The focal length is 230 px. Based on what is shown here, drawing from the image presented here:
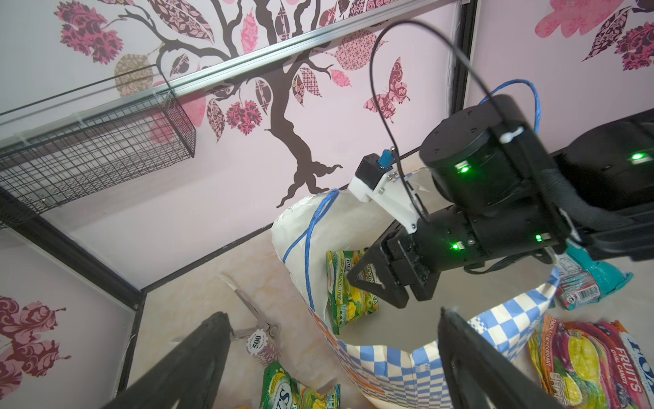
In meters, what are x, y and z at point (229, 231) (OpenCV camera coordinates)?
(-0.311, 0.104, 0.707)

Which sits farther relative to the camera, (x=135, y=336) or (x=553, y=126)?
(x=553, y=126)

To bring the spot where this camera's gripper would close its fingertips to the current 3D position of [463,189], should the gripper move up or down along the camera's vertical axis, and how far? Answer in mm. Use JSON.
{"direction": "up", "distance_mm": 55}

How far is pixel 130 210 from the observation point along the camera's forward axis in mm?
561

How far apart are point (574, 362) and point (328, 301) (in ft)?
1.18

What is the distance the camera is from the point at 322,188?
79.5 centimetres

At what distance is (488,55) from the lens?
2.318ft

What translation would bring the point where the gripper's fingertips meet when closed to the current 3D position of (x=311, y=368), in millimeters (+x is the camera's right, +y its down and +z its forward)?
(-33, 245, 321)

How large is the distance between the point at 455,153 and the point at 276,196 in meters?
0.62

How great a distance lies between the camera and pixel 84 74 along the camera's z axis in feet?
1.37

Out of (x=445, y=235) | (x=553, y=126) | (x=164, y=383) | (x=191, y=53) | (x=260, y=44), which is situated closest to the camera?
(x=164, y=383)

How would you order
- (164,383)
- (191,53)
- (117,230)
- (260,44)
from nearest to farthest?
(164,383)
(191,53)
(260,44)
(117,230)

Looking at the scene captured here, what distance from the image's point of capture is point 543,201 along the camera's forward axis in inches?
6.39

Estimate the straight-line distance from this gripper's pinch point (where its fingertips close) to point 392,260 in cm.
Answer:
15.7

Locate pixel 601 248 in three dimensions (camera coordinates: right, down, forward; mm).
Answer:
(186, 34, 156)

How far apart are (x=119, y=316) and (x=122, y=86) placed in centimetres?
53.4

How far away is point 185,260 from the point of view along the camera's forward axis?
686mm

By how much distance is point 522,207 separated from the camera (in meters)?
0.17

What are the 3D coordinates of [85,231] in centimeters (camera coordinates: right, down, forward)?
(-57.6, 7.9, 53.8)

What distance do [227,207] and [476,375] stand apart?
27.30 inches

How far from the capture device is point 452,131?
0.19 metres

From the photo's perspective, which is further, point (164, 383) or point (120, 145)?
point (120, 145)

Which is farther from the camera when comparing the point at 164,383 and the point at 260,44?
the point at 260,44

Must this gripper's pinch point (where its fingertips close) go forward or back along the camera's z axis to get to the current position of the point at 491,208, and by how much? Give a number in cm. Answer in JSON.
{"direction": "forward", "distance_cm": 8.1}

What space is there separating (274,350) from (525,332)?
1.278 ft

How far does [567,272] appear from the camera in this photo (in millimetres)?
429

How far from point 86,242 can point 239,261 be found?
35.1cm
